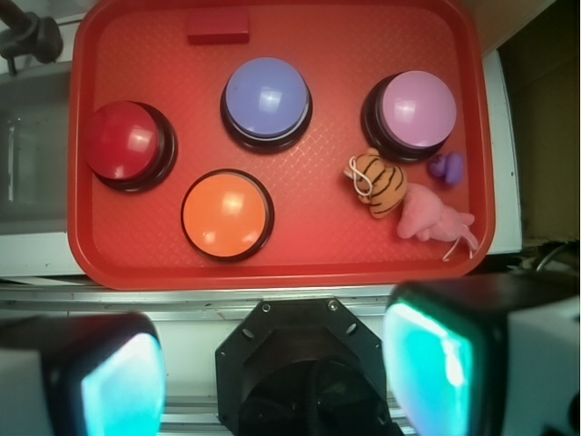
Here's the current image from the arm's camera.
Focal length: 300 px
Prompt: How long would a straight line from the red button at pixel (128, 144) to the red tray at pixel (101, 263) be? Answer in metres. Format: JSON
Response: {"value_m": 0.114}

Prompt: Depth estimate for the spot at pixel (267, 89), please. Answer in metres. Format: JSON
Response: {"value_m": 0.255}

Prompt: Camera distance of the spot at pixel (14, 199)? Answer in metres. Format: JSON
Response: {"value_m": 0.287}

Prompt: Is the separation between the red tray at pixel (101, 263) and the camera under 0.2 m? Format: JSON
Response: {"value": false}

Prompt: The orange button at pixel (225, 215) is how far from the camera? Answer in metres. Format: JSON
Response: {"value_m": 0.251}

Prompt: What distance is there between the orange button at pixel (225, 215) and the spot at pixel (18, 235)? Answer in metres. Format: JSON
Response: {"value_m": 0.224}

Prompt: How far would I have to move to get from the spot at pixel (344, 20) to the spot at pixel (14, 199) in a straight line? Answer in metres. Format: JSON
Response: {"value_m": 0.386}

